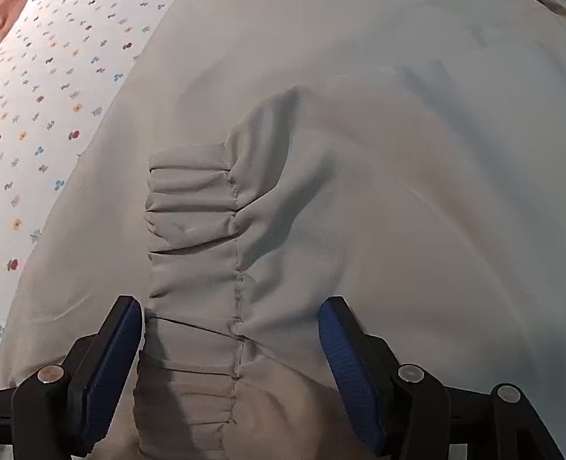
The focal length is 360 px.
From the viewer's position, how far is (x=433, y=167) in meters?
0.142

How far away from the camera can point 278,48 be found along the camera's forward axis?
18.8 cm

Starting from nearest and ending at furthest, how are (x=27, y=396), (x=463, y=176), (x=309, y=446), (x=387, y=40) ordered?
(x=27, y=396), (x=309, y=446), (x=463, y=176), (x=387, y=40)

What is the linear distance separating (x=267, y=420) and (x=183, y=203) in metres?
0.085

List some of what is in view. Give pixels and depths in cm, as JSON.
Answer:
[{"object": "large beige jacket", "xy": [440, 144], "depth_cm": 14.5}, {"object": "white floral cloth", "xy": [11, 97], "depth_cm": 24.5}]

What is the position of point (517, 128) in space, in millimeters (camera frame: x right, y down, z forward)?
(117, -47, 147)

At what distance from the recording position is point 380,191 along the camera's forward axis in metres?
0.140

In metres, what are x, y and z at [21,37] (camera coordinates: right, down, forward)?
(-0.281, -0.214, 0.287)

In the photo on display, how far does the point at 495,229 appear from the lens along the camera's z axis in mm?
128

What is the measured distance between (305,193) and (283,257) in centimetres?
2.7

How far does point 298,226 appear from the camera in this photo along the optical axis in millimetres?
135

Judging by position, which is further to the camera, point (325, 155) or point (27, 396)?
point (325, 155)

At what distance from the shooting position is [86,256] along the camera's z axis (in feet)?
0.452

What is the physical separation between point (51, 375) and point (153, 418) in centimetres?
5.3

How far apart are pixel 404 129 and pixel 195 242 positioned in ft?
0.330

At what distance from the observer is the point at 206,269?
0.418 feet

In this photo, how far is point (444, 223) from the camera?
132mm

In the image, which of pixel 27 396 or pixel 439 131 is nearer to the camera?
pixel 27 396
